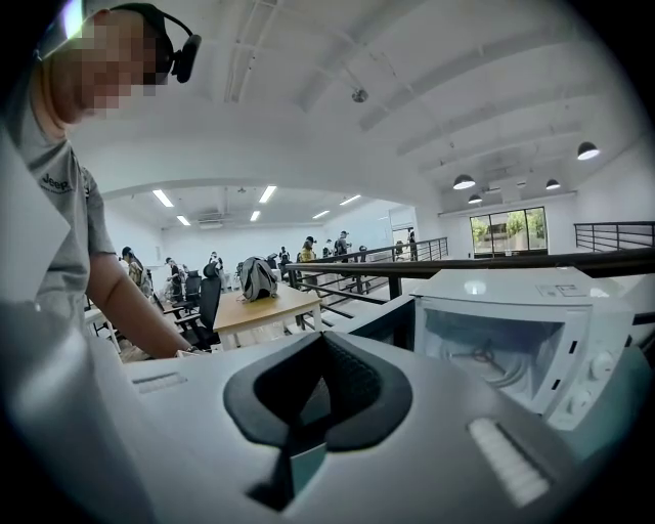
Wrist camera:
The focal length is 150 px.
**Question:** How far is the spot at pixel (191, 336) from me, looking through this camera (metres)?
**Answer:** 1.25 m or so.

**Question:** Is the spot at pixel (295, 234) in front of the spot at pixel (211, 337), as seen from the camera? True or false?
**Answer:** False

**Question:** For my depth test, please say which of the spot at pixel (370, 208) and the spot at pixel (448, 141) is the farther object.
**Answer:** the spot at pixel (370, 208)

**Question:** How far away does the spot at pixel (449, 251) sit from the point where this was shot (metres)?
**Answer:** I'd say 5.03 m.

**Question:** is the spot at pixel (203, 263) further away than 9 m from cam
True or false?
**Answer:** False

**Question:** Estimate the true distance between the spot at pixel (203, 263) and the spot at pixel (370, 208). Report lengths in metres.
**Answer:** It comes to 5.51 m.

